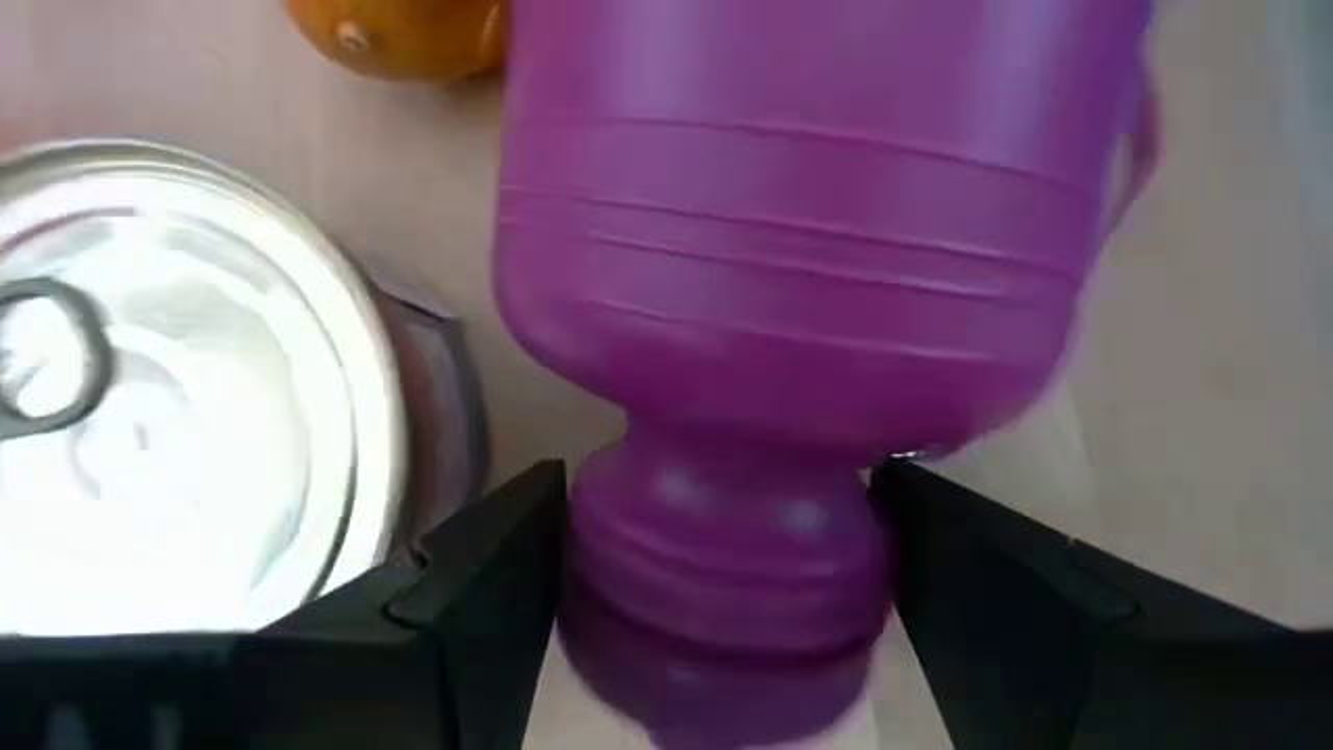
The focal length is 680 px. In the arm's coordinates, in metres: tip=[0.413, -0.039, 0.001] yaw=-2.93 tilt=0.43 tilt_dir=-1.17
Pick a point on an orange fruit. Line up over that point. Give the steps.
Orange fruit: at (428, 40)
Going straight down, the gripper lands at: (728, 484)
Offset right in the image ~ -0.054 m
Offset up in the image ~ 0.078 m
Image right, in the arm's axes = (cos(yaw), sin(yaw)) = (cos(-2.93), sin(-2.93)) = (-0.978, -0.210)
Image up, in the arm's axes = (-sin(yaw), cos(yaw)) = (0.210, -0.978)
Move = offset right * image right + offset up * image up = -0.054 * (-0.978, -0.210) + 0.078 * (0.210, -0.978) = (0.069, -0.065) m
Target = tip + move = (0.413, -0.039) + (0.069, -0.065) = (0.482, -0.104) m
Distance to move = sqrt(0.069**2 + (-0.065)**2) = 0.095 m
Lined up before moving (within 0.02 m)? 0.095 >= 0.02, so no
